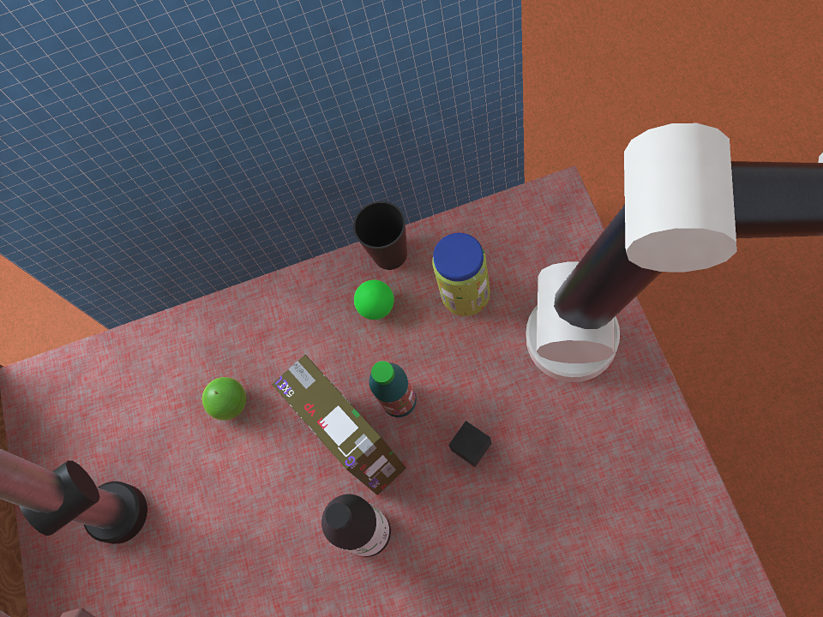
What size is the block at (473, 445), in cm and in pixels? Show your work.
Real size ≈ 4.7 cm
Edges: (456, 433), (483, 453)
Apparent size = √((483 - 456)² + (453 - 433)²) = 34 px
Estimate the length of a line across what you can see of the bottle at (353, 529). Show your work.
Real size ≈ 6.4 cm
Edges: (344, 549), (368, 502)
Apparent size = √((368 - 344)² + (549 - 502)²) = 53 px
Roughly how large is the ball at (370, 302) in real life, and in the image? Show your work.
Real size ≈ 6.0 cm
Edges: (360, 313), (388, 285)
Apparent size = √((388 - 360)² + (313 - 285)²) = 40 px
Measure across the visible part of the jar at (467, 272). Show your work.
Real size ≈ 7.1 cm
Edges: (437, 280), (486, 268)
Apparent size = √((486 - 437)² + (280 - 268)²) = 50 px
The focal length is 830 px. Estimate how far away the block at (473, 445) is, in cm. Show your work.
Distance from the camera = focal length · real size / apparent size = 830 · 4.7 / 34 = 114.7 cm
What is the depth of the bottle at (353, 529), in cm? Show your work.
Distance from the camera = focal length · real size / apparent size = 830 · 6.4 / 53 = 100.2 cm
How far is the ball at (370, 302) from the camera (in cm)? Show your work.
Distance from the camera = focal length · real size / apparent size = 830 · 6.0 / 40 = 124.5 cm
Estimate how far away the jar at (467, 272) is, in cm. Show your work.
Distance from the camera = focal length · real size / apparent size = 830 · 7.1 / 50 = 117.9 cm
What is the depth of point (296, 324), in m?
1.319
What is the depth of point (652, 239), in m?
0.785
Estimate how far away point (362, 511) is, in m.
1.044
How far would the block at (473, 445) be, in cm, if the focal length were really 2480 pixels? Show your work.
Distance from the camera = focal length · real size / apparent size = 2480 · 4.7 / 34 = 342.8 cm
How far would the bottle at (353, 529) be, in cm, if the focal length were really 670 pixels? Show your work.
Distance from the camera = focal length · real size / apparent size = 670 · 6.4 / 53 = 80.9 cm
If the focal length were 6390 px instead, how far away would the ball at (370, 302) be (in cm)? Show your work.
Distance from the camera = focal length · real size / apparent size = 6390 · 6.0 / 40 = 958.5 cm
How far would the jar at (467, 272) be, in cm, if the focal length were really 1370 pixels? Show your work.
Distance from the camera = focal length · real size / apparent size = 1370 · 7.1 / 50 = 194.5 cm
